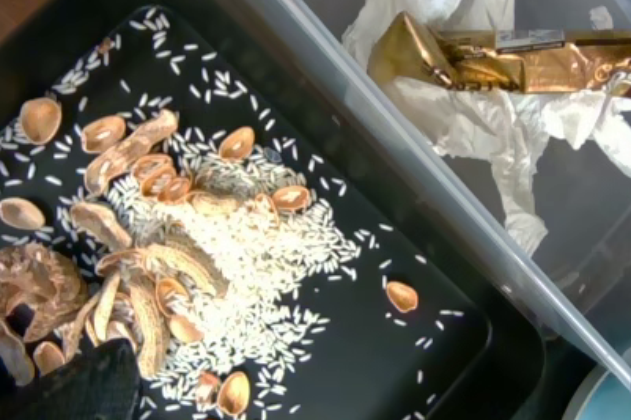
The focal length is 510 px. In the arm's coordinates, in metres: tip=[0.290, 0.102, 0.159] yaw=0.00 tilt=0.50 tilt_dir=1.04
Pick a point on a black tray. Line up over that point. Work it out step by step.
Black tray: at (356, 389)
Spot straight below the gripper: (299, 241)
Error right in the image ≈ 0.031 m
Error up in the image ≈ -0.081 m
Image right, in the arm's axes = (cos(yaw), sin(yaw)) = (cos(0.00), sin(0.00)) = (1.000, 0.000)
Image up, in the arm's axes = (-sin(yaw), cos(yaw)) = (0.000, 1.000)
Move = error right * image right + error up * image up = 0.031 * (1.000, 0.000) + (-0.081) * (0.000, 1.000) = (0.031, -0.081) m
Goal = tip + move = (0.290, 0.102) + (0.031, -0.081) = (0.321, 0.021) m
Length of the move = sqrt(0.031^2 + (-0.081)^2) = 0.087 m
Lined up before moving (within 0.02 m)? 0.087 >= 0.02, so no
